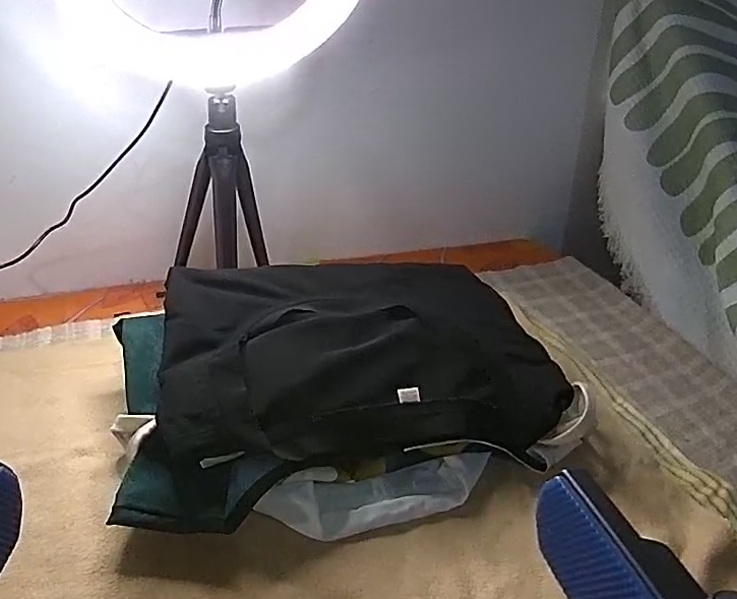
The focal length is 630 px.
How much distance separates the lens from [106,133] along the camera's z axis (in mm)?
518

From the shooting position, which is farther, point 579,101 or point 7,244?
point 579,101

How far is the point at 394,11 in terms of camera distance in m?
0.580

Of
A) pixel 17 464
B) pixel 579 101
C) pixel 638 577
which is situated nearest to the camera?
pixel 638 577

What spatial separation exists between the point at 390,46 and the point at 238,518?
18.62 inches

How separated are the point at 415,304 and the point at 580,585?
0.355m

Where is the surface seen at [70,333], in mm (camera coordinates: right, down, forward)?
(-257, 30, 500)

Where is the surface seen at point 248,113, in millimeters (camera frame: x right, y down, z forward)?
(-111, -177, 569)

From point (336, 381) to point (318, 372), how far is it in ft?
0.039

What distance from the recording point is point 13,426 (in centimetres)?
39.1

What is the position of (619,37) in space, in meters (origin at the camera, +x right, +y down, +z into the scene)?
(0.309, -0.306, 0.660)

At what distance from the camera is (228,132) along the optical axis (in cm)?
50.7

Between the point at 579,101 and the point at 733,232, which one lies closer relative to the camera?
the point at 733,232

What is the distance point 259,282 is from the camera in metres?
0.442

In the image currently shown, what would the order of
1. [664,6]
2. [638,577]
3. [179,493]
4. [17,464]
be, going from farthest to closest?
[664,6] > [17,464] > [179,493] > [638,577]

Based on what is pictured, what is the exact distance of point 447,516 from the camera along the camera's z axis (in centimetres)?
36.2

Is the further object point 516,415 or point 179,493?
point 516,415

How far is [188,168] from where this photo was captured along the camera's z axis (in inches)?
22.35

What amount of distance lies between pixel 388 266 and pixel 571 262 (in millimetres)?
312

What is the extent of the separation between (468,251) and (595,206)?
185 mm

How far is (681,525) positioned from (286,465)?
0.256 m

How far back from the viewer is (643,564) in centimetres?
8.0

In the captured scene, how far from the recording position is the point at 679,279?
64.0cm
